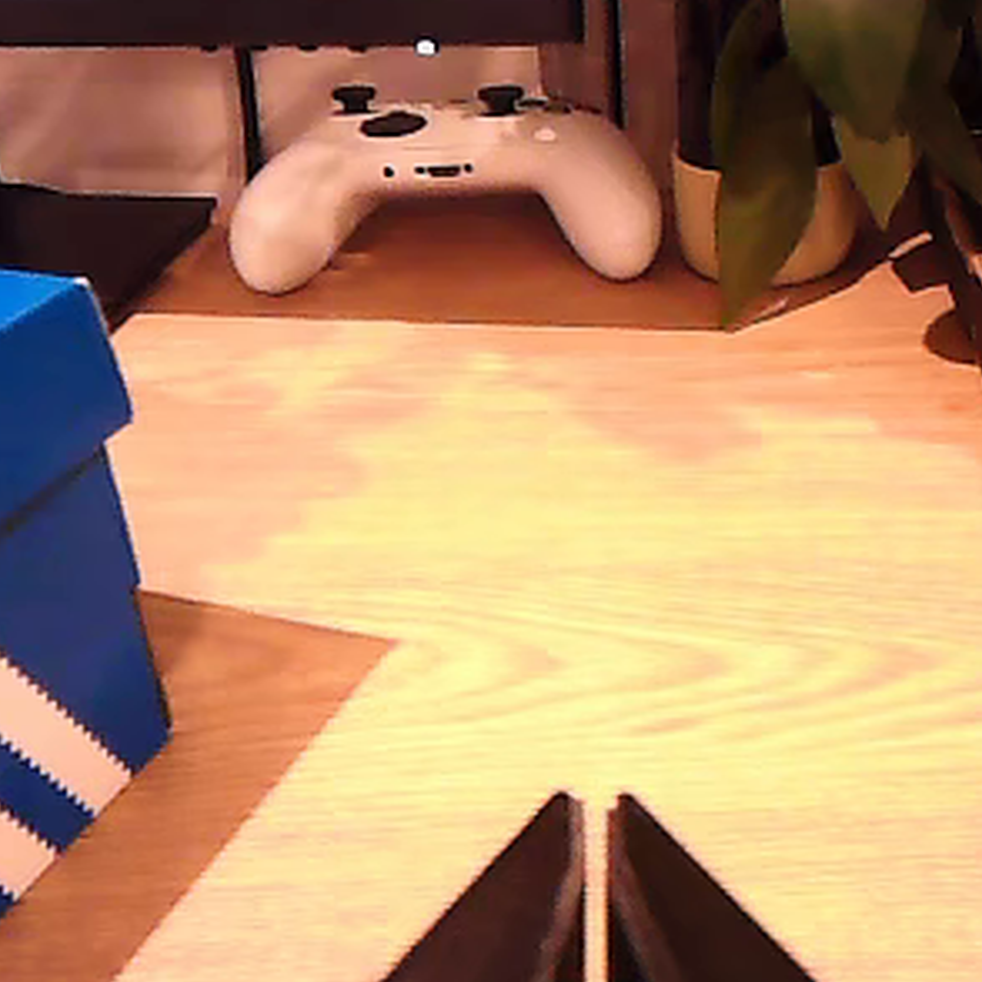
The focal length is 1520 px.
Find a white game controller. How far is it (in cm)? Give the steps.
Position in the image: (499, 145)
Edge pixels: (246, 193), (650, 177)
Size in pixels = sqrt((650 - 246)^2 + (193 - 177)^2) = 404 px
Actual size: about 14.9 cm
Depth = focal length * actual size / size in pixels = 1520 * 14.9 / 404 = 56.1 cm
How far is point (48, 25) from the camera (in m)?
0.453
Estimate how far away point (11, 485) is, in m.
0.279
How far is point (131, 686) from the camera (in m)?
0.331
